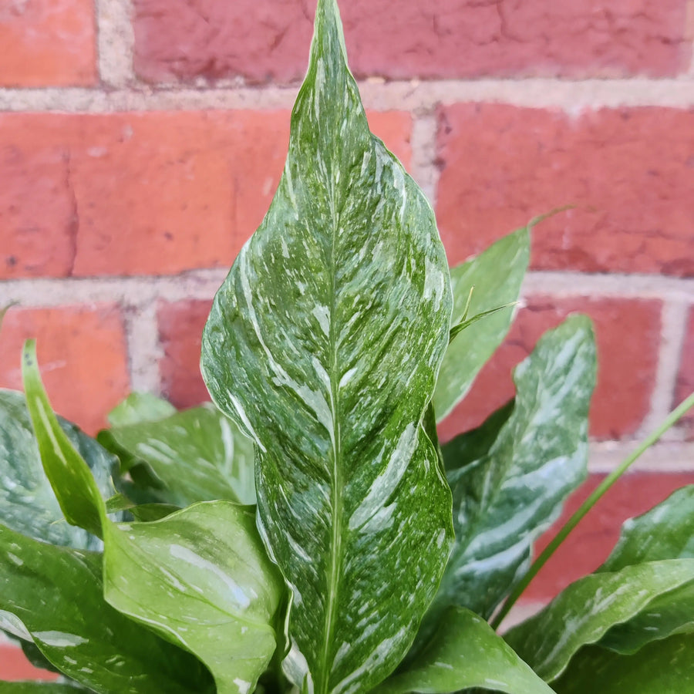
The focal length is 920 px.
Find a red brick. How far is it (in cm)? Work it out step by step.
Location: (614, 360)
Endpoints: (441, 425), (658, 345)
Apparent size = sqrt((658 - 441)^2 + (425 - 345)^2) = 231 px
True size: about 10.5 cm
Depth = focal length * true size / apparent size = 920 * 10.5 / 231 = 41.8 cm
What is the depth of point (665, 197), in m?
0.390
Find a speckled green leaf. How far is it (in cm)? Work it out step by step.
Location: (517, 471)
Endpoints: (420, 640), (584, 318)
Apparent size = sqrt((584 - 420)^2 + (640 - 318)^2) = 361 px
True size: about 12.2 cm
Depth = focal length * true size / apparent size = 920 * 12.2 / 361 = 31.1 cm
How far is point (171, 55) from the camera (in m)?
0.365
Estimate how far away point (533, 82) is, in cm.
37.7
